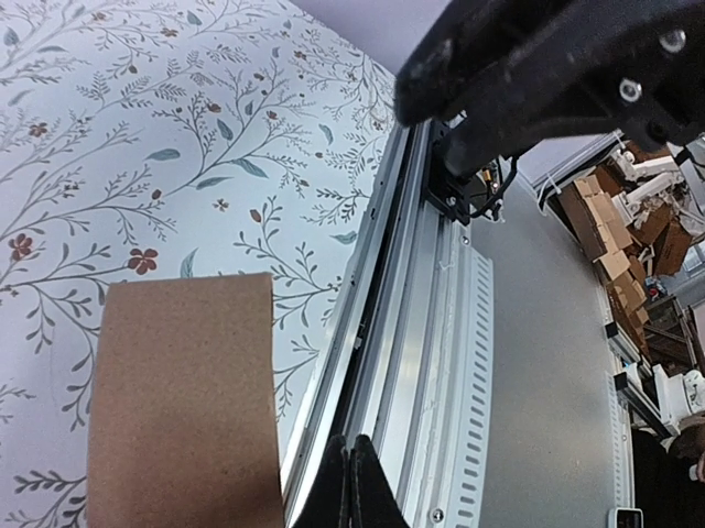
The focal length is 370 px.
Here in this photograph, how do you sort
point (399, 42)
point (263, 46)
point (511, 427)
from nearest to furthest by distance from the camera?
point (511, 427) → point (263, 46) → point (399, 42)

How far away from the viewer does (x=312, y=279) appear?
25.7cm

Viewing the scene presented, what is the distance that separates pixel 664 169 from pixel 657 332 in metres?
2.47

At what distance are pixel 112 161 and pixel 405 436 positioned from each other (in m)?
0.27

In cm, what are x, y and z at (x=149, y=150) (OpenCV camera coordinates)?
(-13.7, -7.5, 22.6)

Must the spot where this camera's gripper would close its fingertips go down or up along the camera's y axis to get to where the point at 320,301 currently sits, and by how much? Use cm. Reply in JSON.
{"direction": "up", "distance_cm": 2.3}

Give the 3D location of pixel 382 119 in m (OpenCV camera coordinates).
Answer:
(0.041, -0.170, 0.435)

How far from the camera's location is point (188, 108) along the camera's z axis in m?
0.26

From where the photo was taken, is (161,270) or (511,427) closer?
(161,270)

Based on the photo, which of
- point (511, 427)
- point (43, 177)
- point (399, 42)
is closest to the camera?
point (43, 177)

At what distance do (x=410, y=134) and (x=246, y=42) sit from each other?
0.23 metres

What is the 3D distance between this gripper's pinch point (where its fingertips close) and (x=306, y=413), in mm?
124

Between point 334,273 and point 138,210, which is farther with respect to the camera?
point 334,273

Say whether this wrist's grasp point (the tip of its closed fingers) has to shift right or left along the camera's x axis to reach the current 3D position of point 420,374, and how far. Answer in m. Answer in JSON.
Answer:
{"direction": "right", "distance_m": 0.053}

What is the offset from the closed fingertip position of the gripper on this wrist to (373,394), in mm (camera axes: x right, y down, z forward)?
(16, 39, 148)

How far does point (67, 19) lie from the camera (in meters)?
0.23

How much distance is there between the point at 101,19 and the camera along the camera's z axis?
25.0cm

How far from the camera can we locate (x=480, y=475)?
0.831 feet

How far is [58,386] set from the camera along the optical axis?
5.29 inches

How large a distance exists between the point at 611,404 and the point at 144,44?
774 millimetres

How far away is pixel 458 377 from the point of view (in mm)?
292

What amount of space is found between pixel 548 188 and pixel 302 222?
57.1 cm

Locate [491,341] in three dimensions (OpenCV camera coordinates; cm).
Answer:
(13.9, 8.1, 34.3)

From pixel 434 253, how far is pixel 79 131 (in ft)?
1.04

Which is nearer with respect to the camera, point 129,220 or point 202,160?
point 129,220

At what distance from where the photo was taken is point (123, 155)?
0.695ft

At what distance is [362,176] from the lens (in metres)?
0.35
